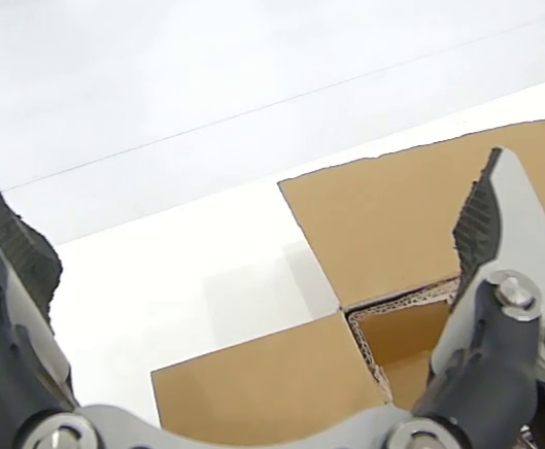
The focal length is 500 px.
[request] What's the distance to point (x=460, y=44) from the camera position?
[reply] 1.76 m
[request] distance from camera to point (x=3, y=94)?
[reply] 1.44 m
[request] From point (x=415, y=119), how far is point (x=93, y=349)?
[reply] 1.32 m
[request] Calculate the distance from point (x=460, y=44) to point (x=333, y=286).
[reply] 1.71 m
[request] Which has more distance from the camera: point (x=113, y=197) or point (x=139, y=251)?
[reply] point (x=113, y=197)
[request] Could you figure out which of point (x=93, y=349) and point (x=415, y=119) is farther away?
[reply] point (x=415, y=119)
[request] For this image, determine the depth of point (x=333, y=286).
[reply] 0.33 m
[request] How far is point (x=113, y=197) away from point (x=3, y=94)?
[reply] 0.56 m
